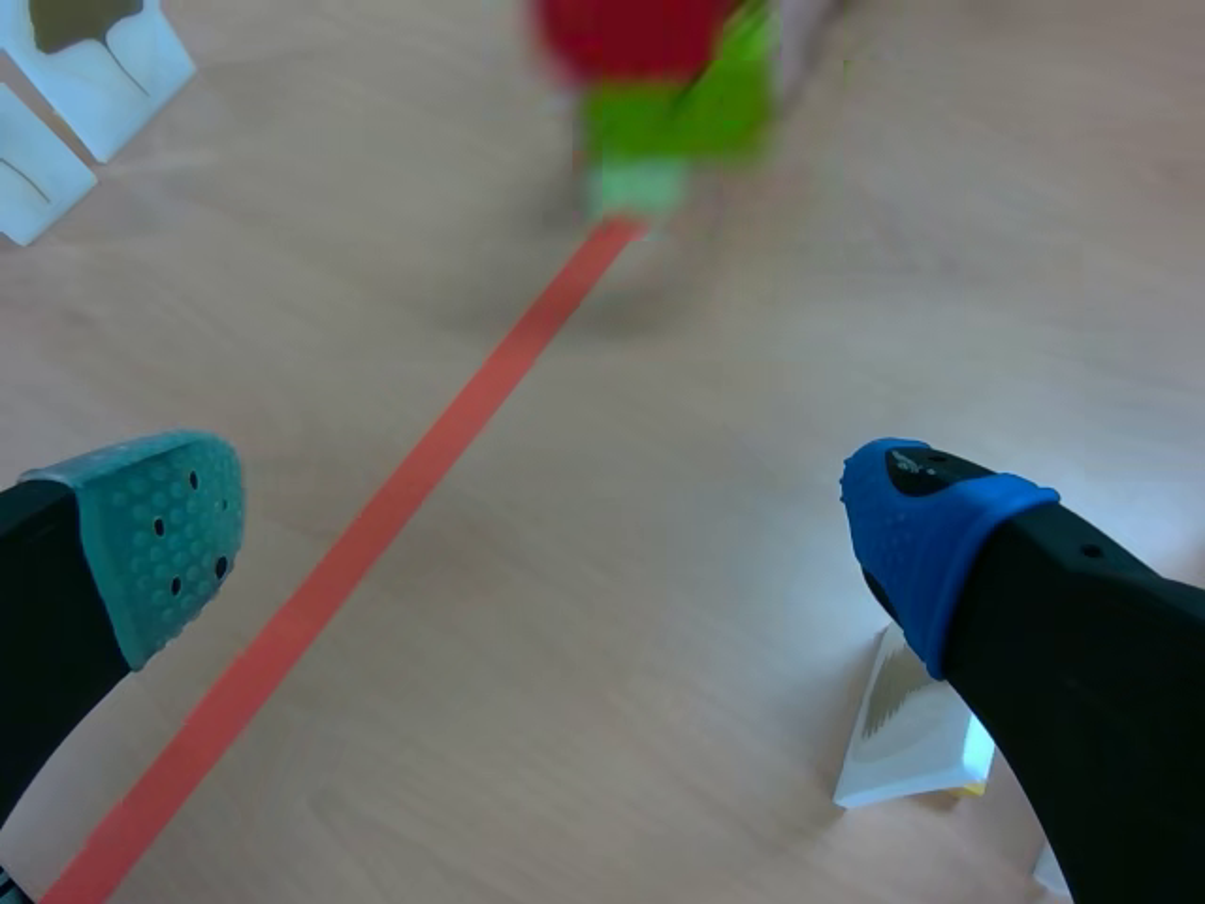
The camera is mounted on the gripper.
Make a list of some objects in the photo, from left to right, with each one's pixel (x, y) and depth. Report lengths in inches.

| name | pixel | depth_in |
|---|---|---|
| white card | [42, 177] | 15.8 |
| white card | [106, 66] | 16.3 |
| red tape strip | [117, 842] | 10.2 |

